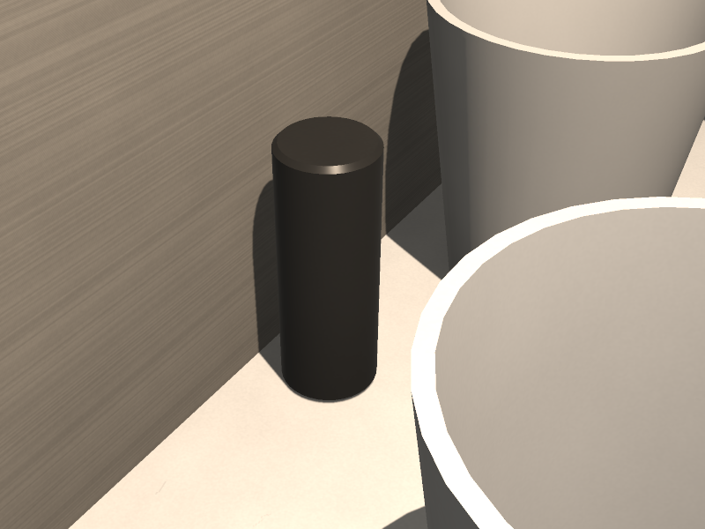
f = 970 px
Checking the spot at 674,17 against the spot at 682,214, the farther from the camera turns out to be the spot at 674,17.
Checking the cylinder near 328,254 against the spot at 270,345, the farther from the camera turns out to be the spot at 270,345.
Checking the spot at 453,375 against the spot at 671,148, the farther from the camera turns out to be the spot at 671,148.
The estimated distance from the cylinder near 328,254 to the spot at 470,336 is 8.7 cm.
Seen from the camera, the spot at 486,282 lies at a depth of 13.9 cm.
